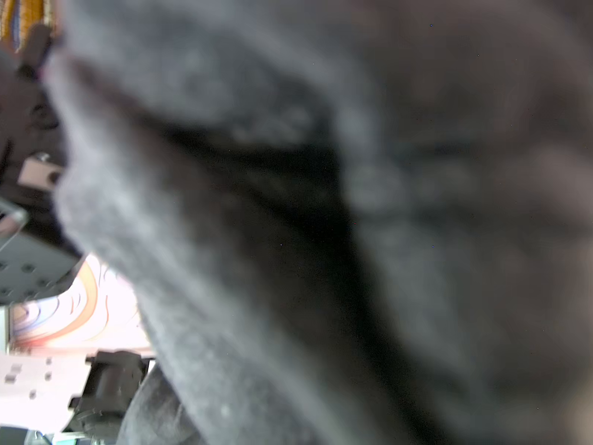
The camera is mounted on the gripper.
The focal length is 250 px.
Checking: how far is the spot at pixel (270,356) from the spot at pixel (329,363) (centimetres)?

1.5

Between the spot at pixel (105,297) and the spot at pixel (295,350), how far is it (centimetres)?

72.7

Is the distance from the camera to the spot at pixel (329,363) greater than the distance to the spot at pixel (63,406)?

no

